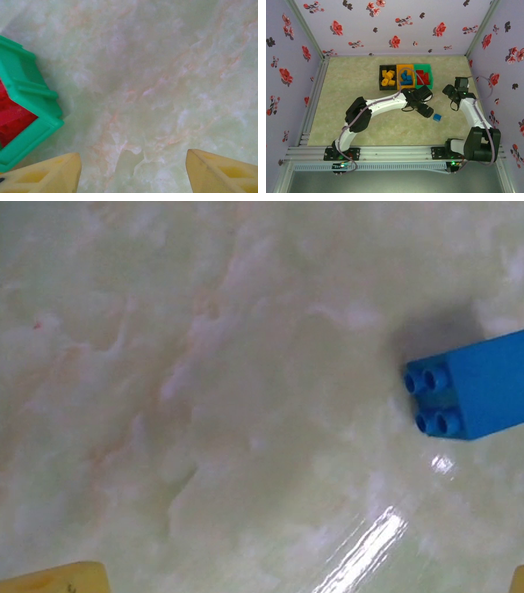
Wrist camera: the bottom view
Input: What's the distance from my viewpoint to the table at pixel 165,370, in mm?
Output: 170 millimetres
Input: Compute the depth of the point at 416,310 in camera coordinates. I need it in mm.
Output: 182 millimetres
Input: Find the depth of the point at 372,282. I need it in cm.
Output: 18.0 centimetres
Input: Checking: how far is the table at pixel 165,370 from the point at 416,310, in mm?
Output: 101 millimetres
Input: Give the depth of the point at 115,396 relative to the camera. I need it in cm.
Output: 16.7 centimetres
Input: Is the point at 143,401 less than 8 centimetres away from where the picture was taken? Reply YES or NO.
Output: NO
